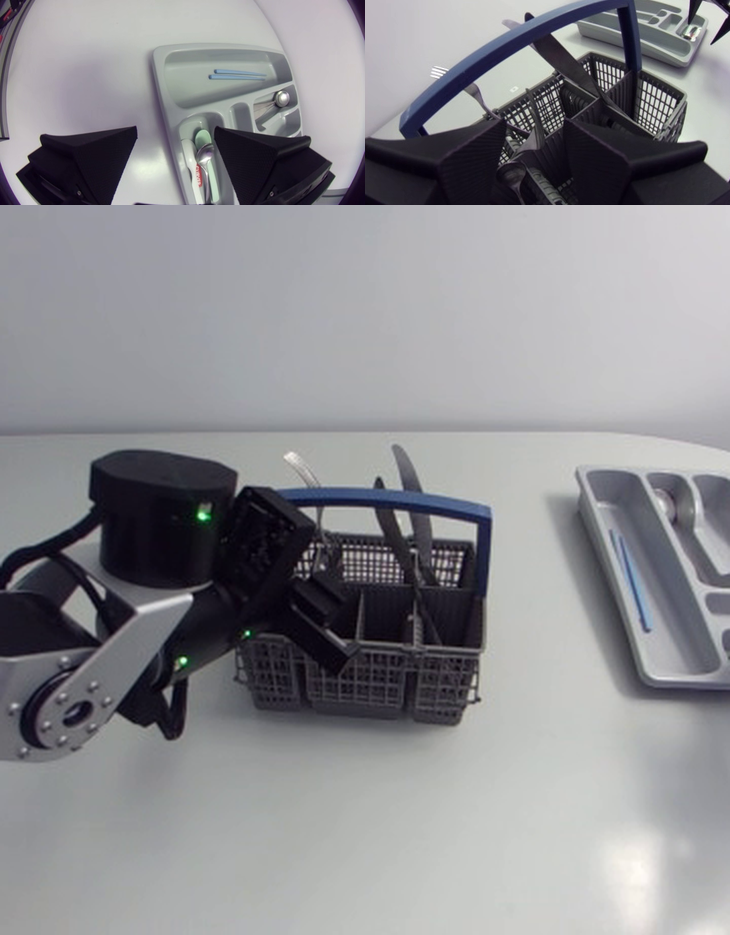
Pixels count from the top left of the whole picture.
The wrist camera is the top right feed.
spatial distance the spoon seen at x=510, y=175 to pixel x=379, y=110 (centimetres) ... 62
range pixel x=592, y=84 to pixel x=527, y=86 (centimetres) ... 28
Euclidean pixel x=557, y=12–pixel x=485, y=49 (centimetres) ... 5
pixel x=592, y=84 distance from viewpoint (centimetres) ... 17
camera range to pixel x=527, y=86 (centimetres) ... 44
